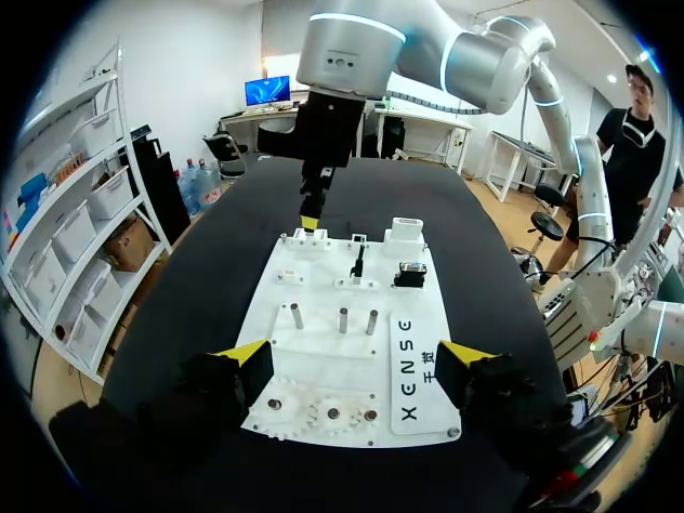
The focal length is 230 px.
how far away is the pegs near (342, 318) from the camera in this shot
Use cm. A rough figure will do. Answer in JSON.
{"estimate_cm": 23}
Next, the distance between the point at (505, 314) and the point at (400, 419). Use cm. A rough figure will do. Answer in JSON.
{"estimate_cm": 22}
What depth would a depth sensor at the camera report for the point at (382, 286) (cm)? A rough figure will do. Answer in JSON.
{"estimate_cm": 31}
